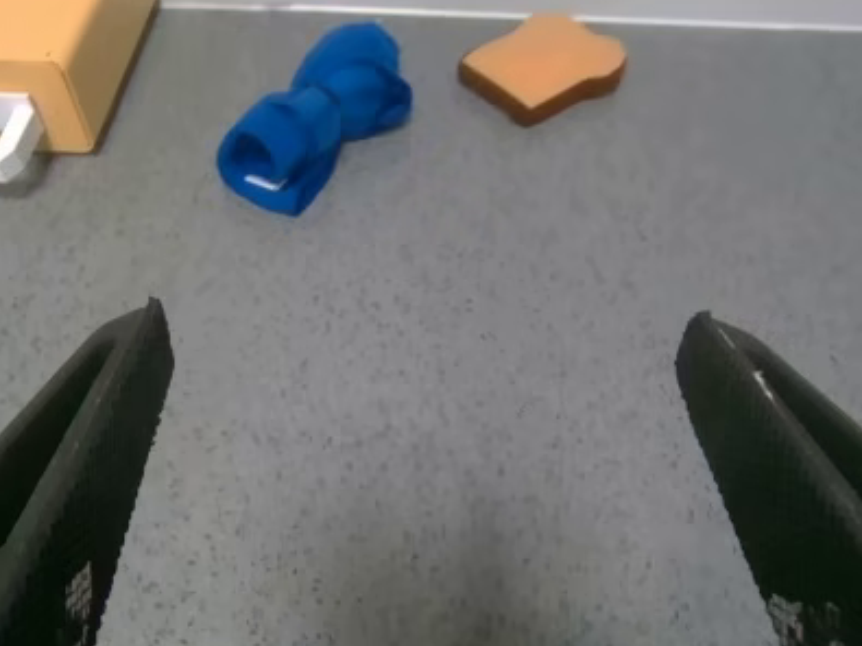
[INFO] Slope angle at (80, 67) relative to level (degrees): 90
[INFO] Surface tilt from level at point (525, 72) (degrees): 2
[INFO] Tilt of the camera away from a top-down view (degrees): 38
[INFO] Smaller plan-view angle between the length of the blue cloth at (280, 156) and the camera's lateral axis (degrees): 56
